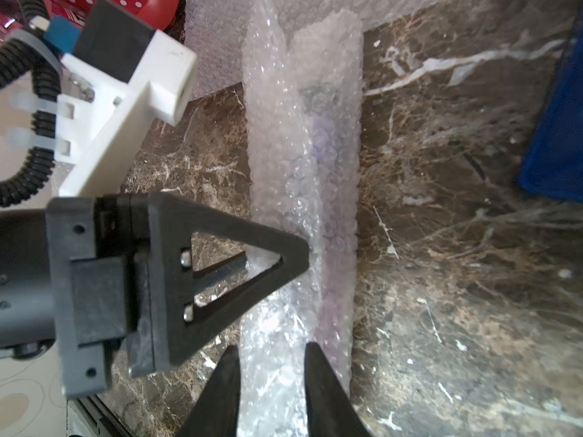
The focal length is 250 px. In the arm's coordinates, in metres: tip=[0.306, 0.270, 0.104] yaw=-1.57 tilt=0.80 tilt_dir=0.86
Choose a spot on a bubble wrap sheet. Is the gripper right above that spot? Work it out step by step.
Bubble wrap sheet: pixel (215, 19)
Spot straight below the gripper: (354, 301)
Gap right in the picture ≈ -0.147 m
Gap up in the picture ≈ 0.250 m
Picture right, in the arm's axes = (cos(yaw), sin(yaw)) = (cos(-1.57), sin(-1.57)) = (0.001, -1.000)
Picture up, in the arm's axes = (-sin(yaw), cos(yaw)) = (1.000, 0.001)
Move = gap right × picture right + gap up × picture up = -0.147 × (0.001, -1.000) + 0.250 × (1.000, 0.001) = (0.250, 0.147) m
New position = tip + move = (0.306, 0.270) + (0.250, 0.147) = (0.556, 0.417) m
Distance to move = √(0.250² + 0.147²) = 0.290 m
Lined up (within 0.02 m)? 0.290 ≥ 0.02, so no
